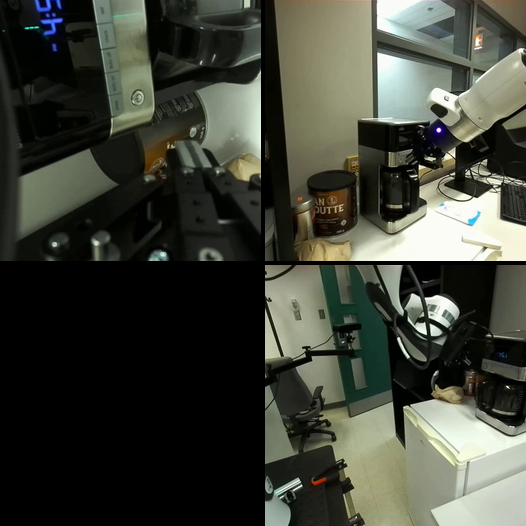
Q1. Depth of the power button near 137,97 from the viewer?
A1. The camera is separated from the power button near 137,97 by 8.4 in.

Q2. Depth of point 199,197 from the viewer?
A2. The camera is separated from point 199,197 by 3.9 in.

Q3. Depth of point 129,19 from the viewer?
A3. The camera is separated from point 129,19 by 7.8 in.

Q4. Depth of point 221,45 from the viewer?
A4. The camera is separated from point 221,45 by 8.2 in.

